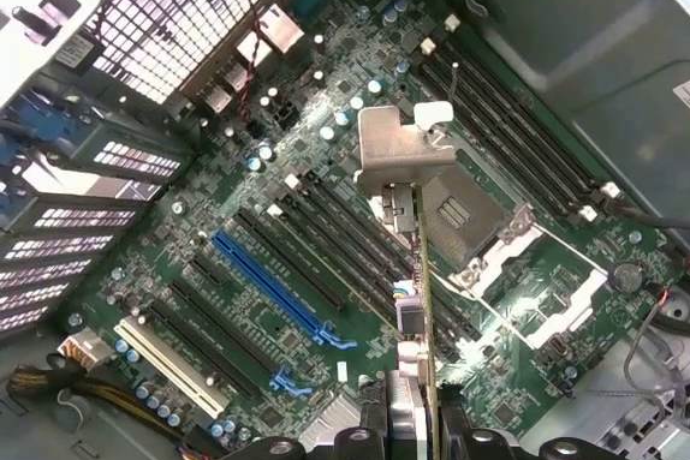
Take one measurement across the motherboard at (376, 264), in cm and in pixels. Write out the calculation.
Real span ≈ 30.5 cm
Endpoints: (223, 443), (527, 88)
Span in pixels = √((527 - 223)² + (443 - 88)²) = 467 px
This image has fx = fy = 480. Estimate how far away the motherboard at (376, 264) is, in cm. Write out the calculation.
Depth = focal length · real span / span in pixels = 480 · 30.5 / 467 = 31.3 cm
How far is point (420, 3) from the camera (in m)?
0.296
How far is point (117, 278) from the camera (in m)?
0.303
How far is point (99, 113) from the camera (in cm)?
19.3
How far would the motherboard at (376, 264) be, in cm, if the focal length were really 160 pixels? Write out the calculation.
Depth = focal length · real span / span in pixels = 160 · 30.5 / 467 = 10.4 cm
